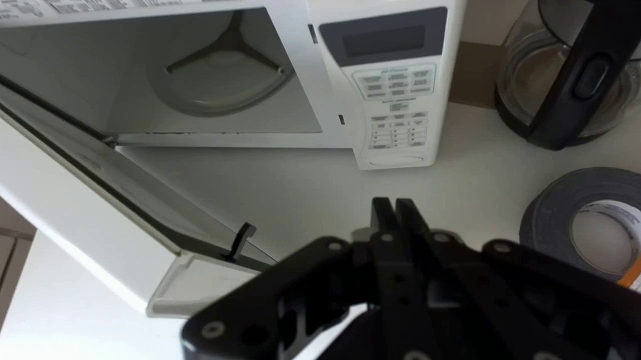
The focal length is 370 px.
Operator: Verify: the surface at (103, 313) has smaller depth from the camera than the surface at (609, 200). Yes or no?
Robot: no
Operator: Verify: the surface at (568, 240) has smaller depth from the camera than the surface at (10, 333). Yes or no?
Robot: yes
Operator: Verify: the surface at (187, 339) has smaller depth from the camera than the surface at (165, 180). Yes or no?
Robot: yes
Operator: Find the distance between the surface at (482, 26) and the camera. Roughly is fine. Reply in plain English.
Robot: Maybe 55 cm.
Operator: what's the real distance the surface at (609, 200) to the surface at (10, 333)
Roughly is fine. Reply in plain English.
Robot: 77 cm or so.
